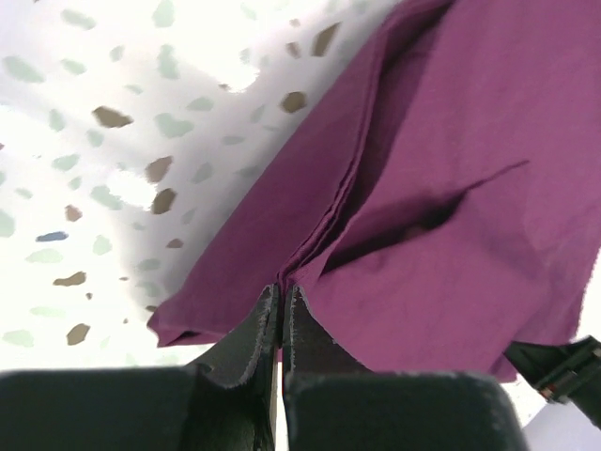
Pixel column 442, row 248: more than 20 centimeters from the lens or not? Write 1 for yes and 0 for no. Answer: 1
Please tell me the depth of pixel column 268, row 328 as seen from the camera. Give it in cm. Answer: 9.8
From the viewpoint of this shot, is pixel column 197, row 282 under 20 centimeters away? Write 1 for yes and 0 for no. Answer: 0
